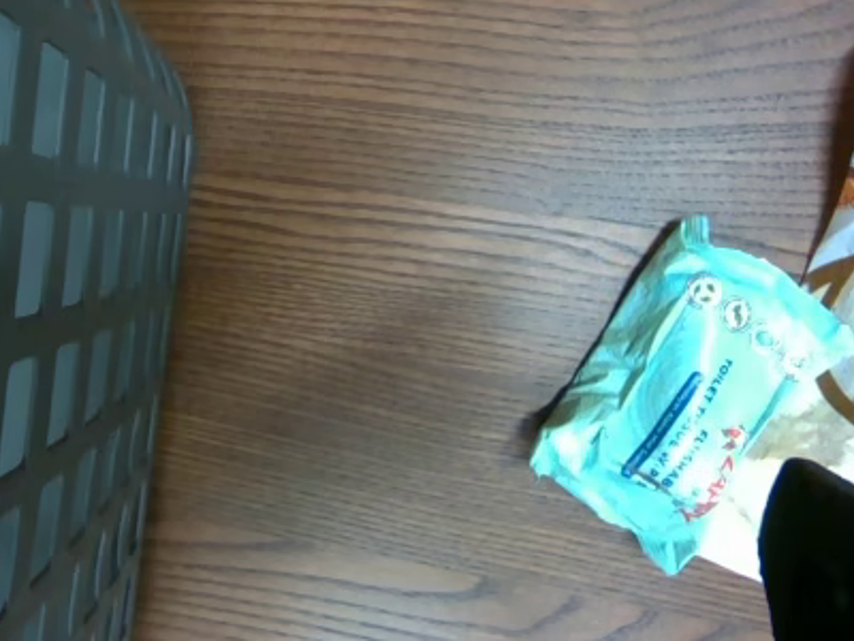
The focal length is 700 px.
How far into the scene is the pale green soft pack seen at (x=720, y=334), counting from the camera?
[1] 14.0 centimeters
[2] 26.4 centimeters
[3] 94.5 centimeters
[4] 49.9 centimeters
2
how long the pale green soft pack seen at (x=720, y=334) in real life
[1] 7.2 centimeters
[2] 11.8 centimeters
2
